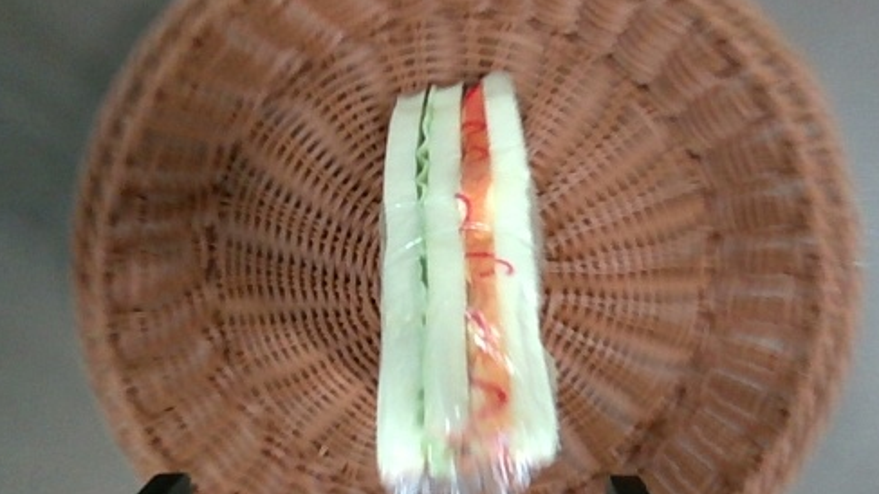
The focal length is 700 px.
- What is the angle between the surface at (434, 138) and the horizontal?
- 52°
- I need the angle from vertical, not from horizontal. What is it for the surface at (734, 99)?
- 35°
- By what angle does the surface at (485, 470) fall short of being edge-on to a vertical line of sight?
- 86°
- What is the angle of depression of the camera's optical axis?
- 79°
